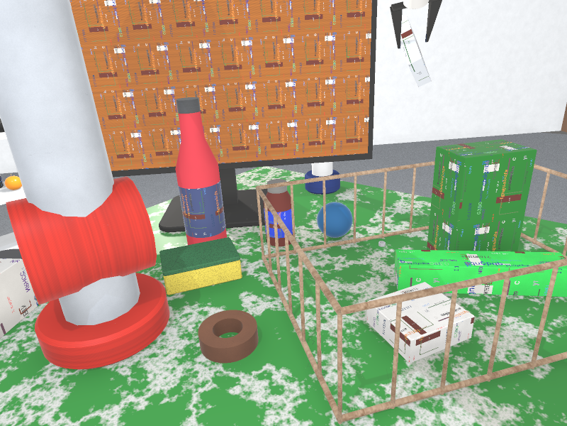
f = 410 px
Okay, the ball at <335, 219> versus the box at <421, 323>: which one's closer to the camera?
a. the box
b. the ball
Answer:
a. the box
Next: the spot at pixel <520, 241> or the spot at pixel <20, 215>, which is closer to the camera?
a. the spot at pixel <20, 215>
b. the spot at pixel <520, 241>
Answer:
a. the spot at pixel <20, 215>
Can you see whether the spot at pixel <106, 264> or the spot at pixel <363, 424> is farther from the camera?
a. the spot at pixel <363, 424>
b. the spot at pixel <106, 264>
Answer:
b. the spot at pixel <106, 264>
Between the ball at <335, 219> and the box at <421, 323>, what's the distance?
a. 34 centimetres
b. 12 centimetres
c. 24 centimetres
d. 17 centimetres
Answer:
c. 24 centimetres
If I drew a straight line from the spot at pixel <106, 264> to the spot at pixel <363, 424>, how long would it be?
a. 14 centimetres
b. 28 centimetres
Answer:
b. 28 centimetres
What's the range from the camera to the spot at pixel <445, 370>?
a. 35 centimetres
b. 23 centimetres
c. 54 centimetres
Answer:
a. 35 centimetres
